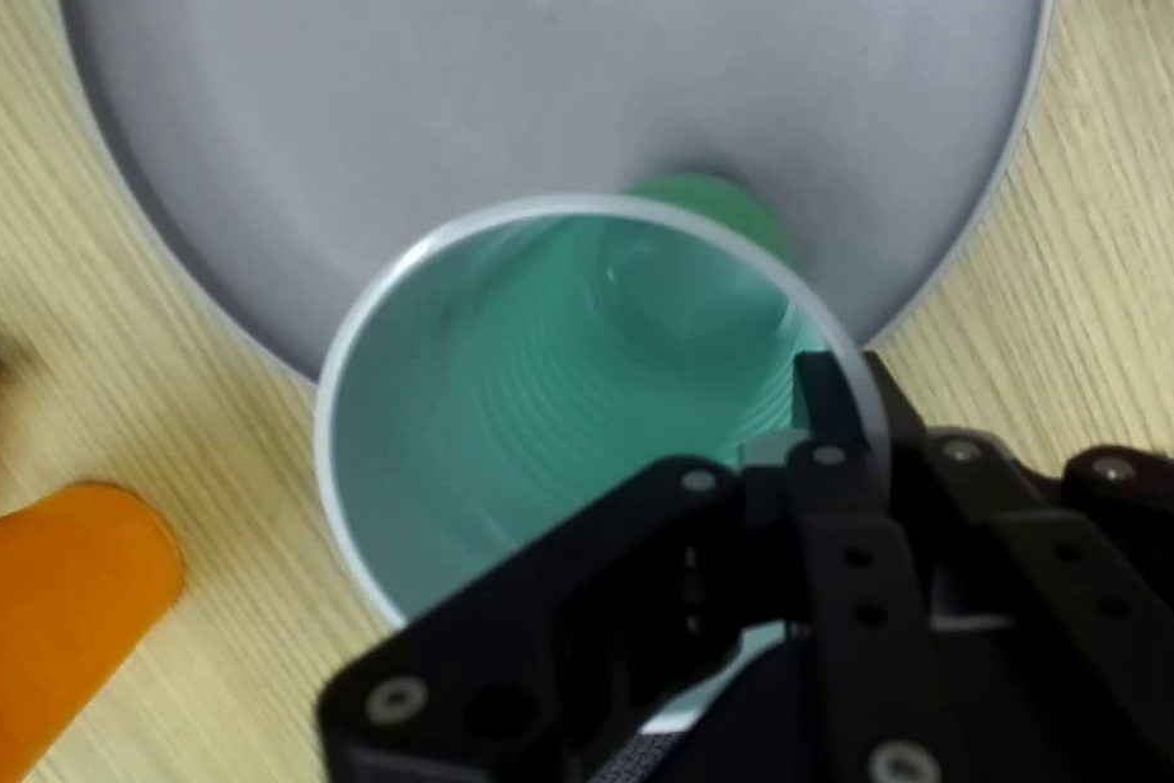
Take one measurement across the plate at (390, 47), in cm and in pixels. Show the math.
True size: about 25.8 cm
Edge pixels: (97, 123), (1020, 123)
Apparent size = 1020 - 97 = 923 px
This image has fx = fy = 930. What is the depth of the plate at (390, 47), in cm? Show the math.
Distance = focal length * true size / apparent size = 930 * 25.8 / 923 = 26.0 cm
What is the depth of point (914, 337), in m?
0.27
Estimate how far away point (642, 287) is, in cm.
25.3
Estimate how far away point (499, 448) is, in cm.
19.3
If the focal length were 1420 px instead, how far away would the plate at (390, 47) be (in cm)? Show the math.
Distance = focal length * true size / apparent size = 1420 * 25.8 / 923 = 39.7 cm
